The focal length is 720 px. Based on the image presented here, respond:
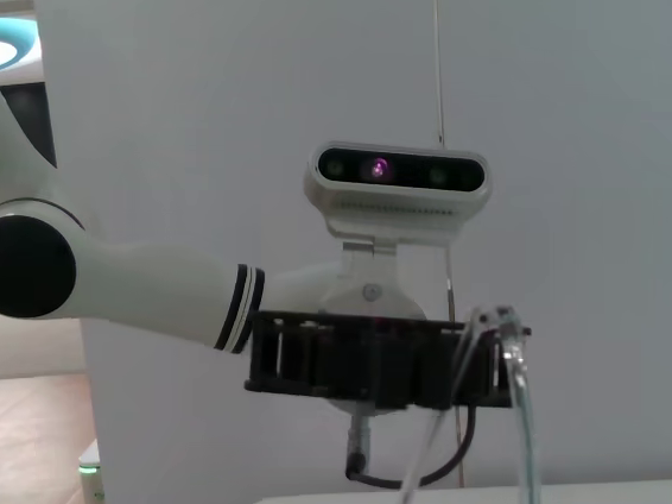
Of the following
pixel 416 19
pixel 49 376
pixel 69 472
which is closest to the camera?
pixel 416 19

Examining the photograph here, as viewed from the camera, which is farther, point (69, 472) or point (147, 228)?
point (69, 472)

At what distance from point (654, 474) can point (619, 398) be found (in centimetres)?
9.2

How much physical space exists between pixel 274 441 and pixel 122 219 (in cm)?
28.4

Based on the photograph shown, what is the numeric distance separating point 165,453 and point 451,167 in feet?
1.883

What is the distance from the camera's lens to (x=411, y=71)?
0.700m

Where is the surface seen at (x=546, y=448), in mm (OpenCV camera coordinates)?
(223, 208, 764)

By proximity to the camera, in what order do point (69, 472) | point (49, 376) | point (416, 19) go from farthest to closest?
point (49, 376) > point (69, 472) > point (416, 19)

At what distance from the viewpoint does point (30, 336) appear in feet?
13.142

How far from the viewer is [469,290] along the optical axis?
738 mm

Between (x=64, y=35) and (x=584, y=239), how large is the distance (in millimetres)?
553

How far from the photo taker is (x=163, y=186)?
0.734 m

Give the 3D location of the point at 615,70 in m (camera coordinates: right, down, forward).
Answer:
(0.268, -0.174, 0.690)

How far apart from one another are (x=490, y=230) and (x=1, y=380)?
3861mm

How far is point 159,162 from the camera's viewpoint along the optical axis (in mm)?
730

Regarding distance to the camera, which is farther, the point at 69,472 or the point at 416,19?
the point at 69,472

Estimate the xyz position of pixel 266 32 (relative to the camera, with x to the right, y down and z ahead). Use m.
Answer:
(-0.067, -0.213, 0.701)

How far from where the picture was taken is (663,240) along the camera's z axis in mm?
716

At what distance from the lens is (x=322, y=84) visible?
70.7 centimetres

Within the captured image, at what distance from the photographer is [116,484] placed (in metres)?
0.797

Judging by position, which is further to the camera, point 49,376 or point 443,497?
point 49,376

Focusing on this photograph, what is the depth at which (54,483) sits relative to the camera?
2655 mm

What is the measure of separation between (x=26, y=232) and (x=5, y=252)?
1.5cm
